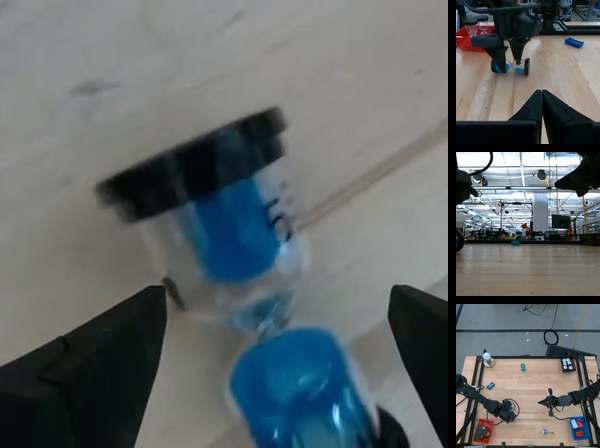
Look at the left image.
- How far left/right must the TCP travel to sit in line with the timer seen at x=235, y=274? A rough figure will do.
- Left 1 centimeter
